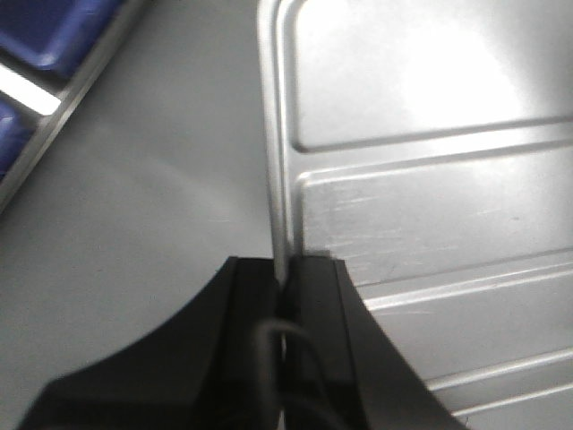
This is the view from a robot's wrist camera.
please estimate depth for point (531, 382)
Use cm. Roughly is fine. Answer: 18 centimetres.
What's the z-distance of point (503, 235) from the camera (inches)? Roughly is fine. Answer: 6 inches.
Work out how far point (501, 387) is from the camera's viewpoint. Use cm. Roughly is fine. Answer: 17 centimetres.
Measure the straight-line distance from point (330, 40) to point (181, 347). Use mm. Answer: 81 millimetres.
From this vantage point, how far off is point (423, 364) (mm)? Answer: 165 millimetres.
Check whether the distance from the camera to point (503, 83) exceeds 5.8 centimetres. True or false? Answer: True.
